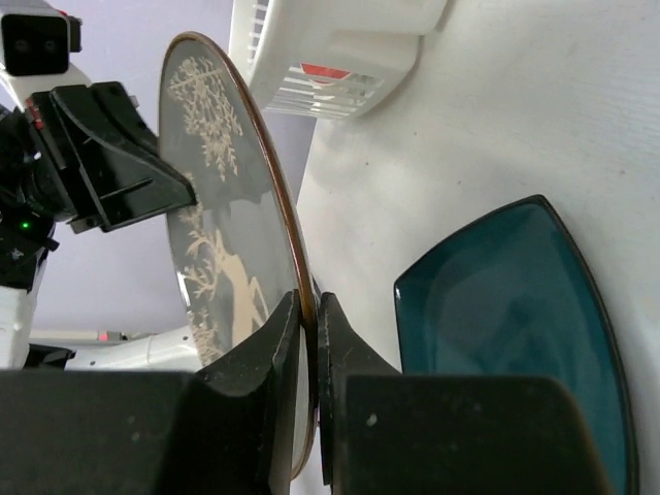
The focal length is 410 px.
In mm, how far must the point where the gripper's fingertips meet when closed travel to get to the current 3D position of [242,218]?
79

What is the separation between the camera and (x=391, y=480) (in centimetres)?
2.9

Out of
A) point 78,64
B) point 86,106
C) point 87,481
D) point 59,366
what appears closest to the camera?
point 87,481

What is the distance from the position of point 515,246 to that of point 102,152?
0.282m

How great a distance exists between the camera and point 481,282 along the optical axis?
27.6cm

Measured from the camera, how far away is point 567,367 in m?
0.209

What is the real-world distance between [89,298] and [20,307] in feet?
1.404

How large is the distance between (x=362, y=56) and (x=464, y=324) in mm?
262

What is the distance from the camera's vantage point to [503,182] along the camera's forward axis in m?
0.286

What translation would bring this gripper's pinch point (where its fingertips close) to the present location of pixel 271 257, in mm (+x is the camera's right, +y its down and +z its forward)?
(-21, -15, 37)

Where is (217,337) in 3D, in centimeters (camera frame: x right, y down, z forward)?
(-7.5, 5.5, 26.6)

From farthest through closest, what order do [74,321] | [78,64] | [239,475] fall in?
1. [74,321]
2. [78,64]
3. [239,475]

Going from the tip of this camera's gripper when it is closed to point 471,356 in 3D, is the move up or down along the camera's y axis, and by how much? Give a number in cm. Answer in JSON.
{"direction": "down", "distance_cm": 5.5}

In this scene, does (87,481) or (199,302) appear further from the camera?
(199,302)

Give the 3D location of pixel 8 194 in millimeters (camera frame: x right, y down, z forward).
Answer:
(-265, -49, 329)

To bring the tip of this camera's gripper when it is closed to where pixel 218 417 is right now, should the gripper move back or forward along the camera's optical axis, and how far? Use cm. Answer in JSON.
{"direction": "back", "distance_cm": 10.9}

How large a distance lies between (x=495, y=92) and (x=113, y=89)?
0.286 meters

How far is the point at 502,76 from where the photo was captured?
297 millimetres

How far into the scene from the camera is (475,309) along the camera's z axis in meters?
0.280

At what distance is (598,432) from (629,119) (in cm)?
15.8

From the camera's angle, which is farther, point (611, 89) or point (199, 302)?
point (199, 302)

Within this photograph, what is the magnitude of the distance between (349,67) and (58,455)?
0.409 metres

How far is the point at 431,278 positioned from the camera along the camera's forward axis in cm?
32.5

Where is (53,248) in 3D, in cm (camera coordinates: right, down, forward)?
(-26.6, -0.6, 38.4)

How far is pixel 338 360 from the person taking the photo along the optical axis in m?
0.083

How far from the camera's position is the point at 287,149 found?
76.3 cm

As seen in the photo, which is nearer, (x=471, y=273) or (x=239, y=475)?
(x=239, y=475)
